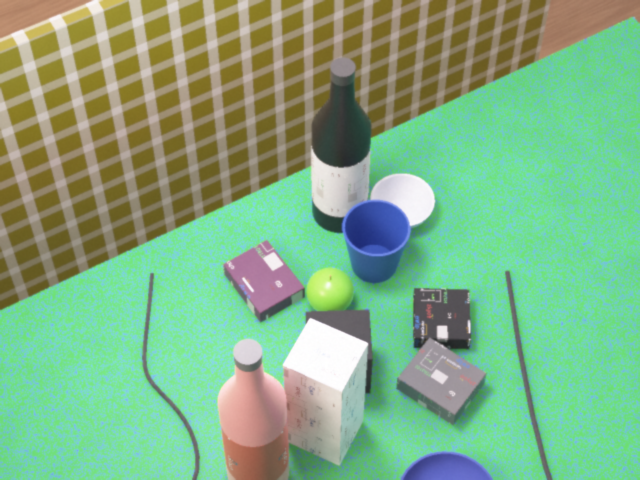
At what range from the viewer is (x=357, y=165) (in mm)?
1751

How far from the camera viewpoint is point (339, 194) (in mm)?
1794

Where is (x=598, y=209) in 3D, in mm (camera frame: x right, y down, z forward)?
(383, -42, 1893)

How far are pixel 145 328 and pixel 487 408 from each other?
1.478ft

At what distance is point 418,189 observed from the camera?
1888 millimetres

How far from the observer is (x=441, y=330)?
5.766ft

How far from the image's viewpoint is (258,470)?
1.588 m

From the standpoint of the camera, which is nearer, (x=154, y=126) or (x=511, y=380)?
(x=511, y=380)

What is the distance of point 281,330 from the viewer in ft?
5.865

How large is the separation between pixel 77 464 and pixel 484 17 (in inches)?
40.19

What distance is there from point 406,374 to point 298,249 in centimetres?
24.9

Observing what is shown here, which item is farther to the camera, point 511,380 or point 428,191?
point 428,191

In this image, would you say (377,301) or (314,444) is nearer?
(314,444)

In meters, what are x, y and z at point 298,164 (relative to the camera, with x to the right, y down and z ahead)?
(-0.036, -0.126, 2.287)

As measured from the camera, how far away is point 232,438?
5.027ft

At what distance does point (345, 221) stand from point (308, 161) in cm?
53.4

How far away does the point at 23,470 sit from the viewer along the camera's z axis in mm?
1679
